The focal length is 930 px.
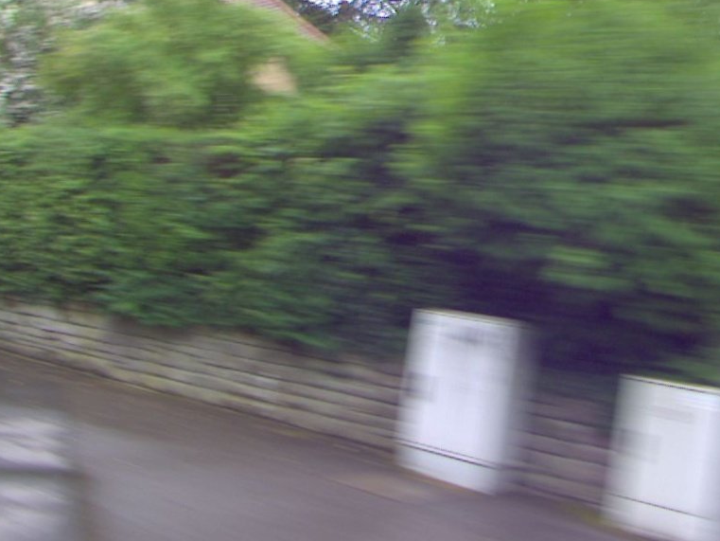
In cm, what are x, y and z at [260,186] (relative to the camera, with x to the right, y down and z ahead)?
(-92, -77, 926)

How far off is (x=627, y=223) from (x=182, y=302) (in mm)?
5642

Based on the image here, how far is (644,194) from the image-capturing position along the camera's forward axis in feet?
19.5

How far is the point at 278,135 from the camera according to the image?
9241 millimetres

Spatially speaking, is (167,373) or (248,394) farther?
(167,373)

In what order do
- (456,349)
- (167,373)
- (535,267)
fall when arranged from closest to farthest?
(535,267) → (456,349) → (167,373)

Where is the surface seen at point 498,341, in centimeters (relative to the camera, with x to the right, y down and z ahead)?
(106, 52, 710)

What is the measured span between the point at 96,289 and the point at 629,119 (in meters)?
7.26

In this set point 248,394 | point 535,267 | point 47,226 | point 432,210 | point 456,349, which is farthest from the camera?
point 47,226

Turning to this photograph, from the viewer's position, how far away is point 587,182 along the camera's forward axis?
20.5ft

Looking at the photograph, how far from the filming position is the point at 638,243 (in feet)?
19.7

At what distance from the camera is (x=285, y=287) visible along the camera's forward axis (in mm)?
9149

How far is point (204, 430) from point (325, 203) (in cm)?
220

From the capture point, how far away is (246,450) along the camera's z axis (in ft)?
25.2

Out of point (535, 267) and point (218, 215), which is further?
point (218, 215)

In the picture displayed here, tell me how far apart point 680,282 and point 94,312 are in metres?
7.57

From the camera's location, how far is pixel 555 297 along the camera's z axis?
7193 millimetres

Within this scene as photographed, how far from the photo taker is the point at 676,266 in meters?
5.97

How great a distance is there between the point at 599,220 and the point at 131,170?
637cm

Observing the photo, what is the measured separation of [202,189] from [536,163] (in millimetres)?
4625

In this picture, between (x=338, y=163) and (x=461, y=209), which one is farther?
(x=338, y=163)

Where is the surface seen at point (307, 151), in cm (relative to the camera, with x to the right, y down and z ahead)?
(-46, -106, 894)

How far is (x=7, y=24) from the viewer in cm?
1502
